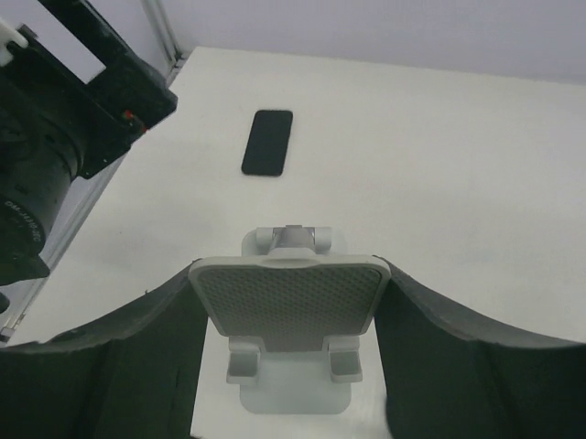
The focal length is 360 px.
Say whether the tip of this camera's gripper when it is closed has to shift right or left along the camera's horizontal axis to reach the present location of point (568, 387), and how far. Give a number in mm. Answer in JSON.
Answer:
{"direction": "right", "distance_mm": 36}

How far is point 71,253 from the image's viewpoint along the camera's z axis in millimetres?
552

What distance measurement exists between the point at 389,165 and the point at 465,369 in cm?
54.9

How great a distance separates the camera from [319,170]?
590 mm

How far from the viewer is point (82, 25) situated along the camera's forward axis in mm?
226

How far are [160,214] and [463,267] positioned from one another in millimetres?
462

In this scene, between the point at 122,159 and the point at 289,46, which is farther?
the point at 289,46

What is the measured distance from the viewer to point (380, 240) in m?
0.518

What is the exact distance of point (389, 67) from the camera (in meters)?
0.705

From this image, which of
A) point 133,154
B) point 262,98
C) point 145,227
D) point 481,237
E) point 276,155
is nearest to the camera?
point 481,237

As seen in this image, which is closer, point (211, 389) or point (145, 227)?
point (211, 389)

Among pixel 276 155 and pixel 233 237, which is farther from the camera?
pixel 276 155

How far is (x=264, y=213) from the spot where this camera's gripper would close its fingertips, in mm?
412

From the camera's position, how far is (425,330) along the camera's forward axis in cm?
8.5

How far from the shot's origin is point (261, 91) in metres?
0.701

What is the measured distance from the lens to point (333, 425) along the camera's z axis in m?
0.405

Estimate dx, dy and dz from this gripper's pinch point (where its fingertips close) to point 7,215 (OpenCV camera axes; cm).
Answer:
(-13.6, -2.2, 2.1)

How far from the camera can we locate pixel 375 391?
418 mm

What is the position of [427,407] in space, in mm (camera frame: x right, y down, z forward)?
(32, 44, 84)

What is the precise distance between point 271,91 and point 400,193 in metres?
0.332

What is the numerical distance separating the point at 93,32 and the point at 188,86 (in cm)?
53.3

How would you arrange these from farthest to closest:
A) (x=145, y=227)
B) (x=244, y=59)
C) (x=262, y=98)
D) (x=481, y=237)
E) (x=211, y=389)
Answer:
(x=244, y=59)
(x=262, y=98)
(x=145, y=227)
(x=481, y=237)
(x=211, y=389)

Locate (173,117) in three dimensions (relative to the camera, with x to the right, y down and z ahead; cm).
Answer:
(-23.3, -20.7, 68.8)

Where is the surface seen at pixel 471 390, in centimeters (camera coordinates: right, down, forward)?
(3.2, 3.0, 6.3)

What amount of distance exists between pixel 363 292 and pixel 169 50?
84.9cm

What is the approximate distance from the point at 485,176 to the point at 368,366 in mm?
349

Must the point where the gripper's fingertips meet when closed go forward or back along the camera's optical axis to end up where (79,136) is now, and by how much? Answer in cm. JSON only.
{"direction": "forward", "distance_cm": 7.7}
